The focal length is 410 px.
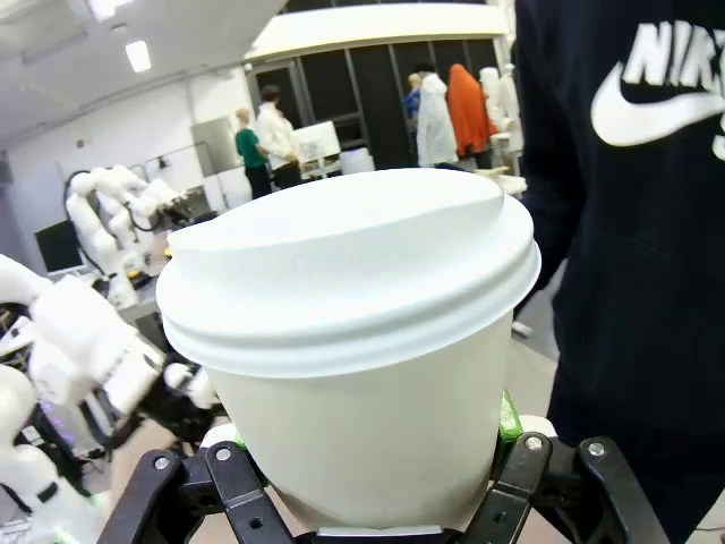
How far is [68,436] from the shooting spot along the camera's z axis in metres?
1.812

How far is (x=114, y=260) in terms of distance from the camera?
6.126ft

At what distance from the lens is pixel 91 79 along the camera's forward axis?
360.4 centimetres

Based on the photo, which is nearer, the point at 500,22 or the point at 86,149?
the point at 86,149

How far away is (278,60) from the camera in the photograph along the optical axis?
5.681 meters

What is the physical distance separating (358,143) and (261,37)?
2297mm

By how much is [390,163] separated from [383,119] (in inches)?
29.29

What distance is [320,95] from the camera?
596.0 centimetres

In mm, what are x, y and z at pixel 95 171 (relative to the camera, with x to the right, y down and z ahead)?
(-1355, -559, 1745)

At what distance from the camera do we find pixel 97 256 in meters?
1.789

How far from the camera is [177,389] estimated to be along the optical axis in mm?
447

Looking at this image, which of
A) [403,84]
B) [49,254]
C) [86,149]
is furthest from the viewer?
[403,84]

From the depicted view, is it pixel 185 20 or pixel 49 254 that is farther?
pixel 185 20

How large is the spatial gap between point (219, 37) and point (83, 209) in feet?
11.346

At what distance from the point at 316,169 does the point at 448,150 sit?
1984 millimetres

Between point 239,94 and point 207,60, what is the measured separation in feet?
2.788

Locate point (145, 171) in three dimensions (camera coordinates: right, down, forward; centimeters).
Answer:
(-320.2, -162.6, 538.9)

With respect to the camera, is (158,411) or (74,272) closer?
(158,411)

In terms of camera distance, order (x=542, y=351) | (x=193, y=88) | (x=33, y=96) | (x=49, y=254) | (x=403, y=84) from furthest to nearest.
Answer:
1. (x=403, y=84)
2. (x=193, y=88)
3. (x=33, y=96)
4. (x=49, y=254)
5. (x=542, y=351)

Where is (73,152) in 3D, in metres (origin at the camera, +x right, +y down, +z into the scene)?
(-4.211, -1.883, 4.768)

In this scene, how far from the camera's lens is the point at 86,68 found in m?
3.158

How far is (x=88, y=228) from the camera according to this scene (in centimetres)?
169.7

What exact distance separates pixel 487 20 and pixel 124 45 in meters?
6.177
